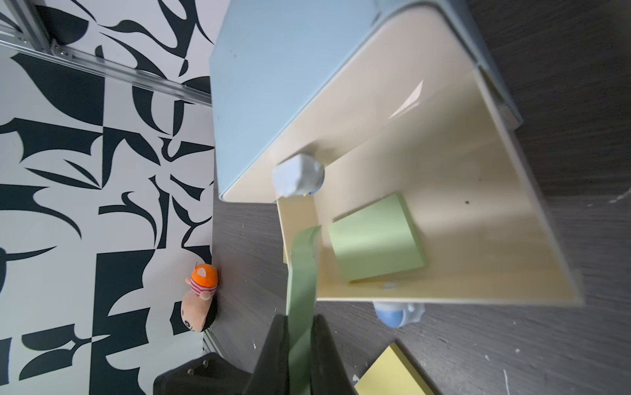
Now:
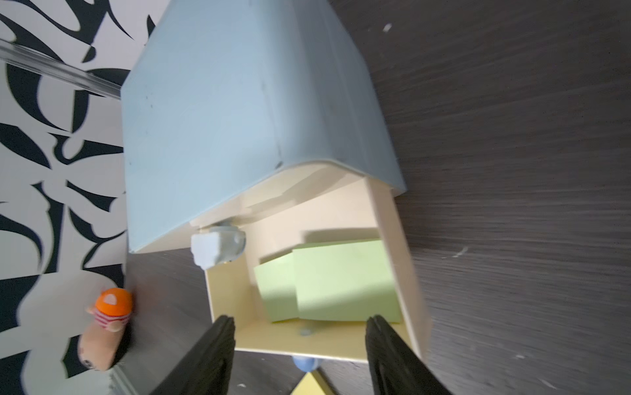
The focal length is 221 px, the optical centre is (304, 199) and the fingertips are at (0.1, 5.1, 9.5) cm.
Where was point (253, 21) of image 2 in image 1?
out of view
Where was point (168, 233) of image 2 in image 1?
[253, 165]
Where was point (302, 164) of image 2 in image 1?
[406, 9]
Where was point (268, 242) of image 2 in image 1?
[343, 201]
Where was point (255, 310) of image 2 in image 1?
[330, 273]
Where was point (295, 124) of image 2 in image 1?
out of view
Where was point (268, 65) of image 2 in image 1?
out of view
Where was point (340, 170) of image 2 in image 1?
[448, 37]
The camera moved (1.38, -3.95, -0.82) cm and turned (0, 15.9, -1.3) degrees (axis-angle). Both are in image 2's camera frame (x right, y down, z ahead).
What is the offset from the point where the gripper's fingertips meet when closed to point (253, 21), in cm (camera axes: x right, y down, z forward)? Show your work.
In image 1: out of view, so can't triangulate
Depth: about 9.3 cm
Right of the camera: about -2.1 cm
Down from the camera: about -7.0 cm
From the fingertips = (right, down, depth) - fingertips = (-2.1, -7.0, 9.3) - (0.1, 5.1, 9.5) = (-2.2, -12.1, -0.2) cm
Between the fingers? no
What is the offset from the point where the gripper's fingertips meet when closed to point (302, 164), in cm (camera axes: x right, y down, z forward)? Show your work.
In image 1: (406, 9)
Lens distortion: small
With the camera's turn undone = (406, 9) rotated by (0, -15.9, 1.3) degrees = (342, 26)
Disparity in y = 26 - 164 = -138 px
Pixels from centre = 26 - 199 = -173 px
Depth = (focal length * move down - pixels from centre * move ahead) / disparity = (221 * (-3.95) - (-173) * (-0.82)) / (-138) = (-872.95 - 141.86) / (-138) = -1014.81 / (-138) = 7.4 cm
Right of the camera = (x - centre x) * depth / focal length = (302 - 304) * 7.4 / 221 = -0.1 cm
Down from the camera = (y - centre y) * depth / focal length = (164 - 199) * 7.4 / 221 = -1.2 cm
From the fingertips = (right, down, depth) - fingertips = (-0.1, -1.2, 7.4) - (0.1, 5.1, 9.5) = (-0.2, -6.3, -2.1) cm
Between the fingers? no
